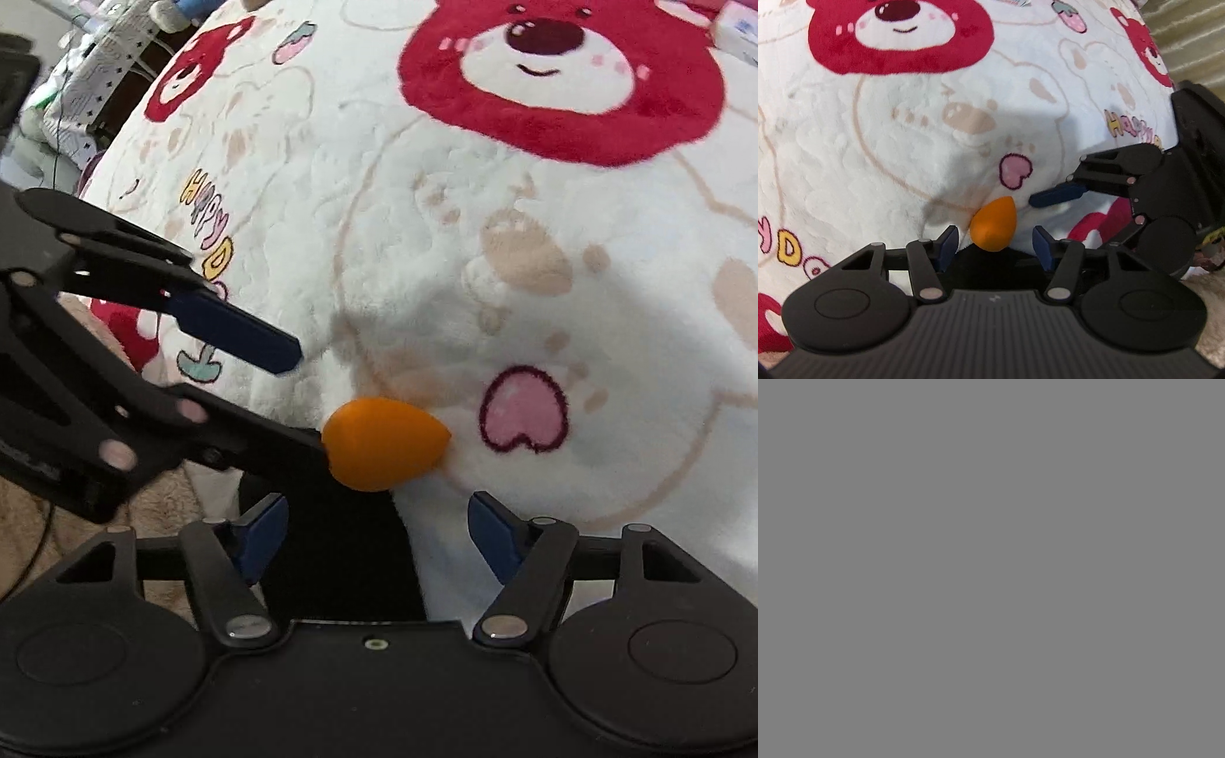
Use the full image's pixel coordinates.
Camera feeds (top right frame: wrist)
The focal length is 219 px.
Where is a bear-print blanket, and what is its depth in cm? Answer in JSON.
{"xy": [874, 151], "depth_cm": 16.3}
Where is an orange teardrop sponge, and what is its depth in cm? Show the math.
Position in the image: (993, 223)
Edge pixels: (972, 241), (1016, 213)
Apparent size = √((1016 - 972)² + (241 - 213)²) = 52 px
Actual size ≈ 4.6 cm
Depth = focal length × actual size / apparent size = 219 × 4.6 / 52 = 19.4 cm
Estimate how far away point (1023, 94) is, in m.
0.23
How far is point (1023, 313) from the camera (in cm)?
5.1
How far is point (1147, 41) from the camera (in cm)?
37.2
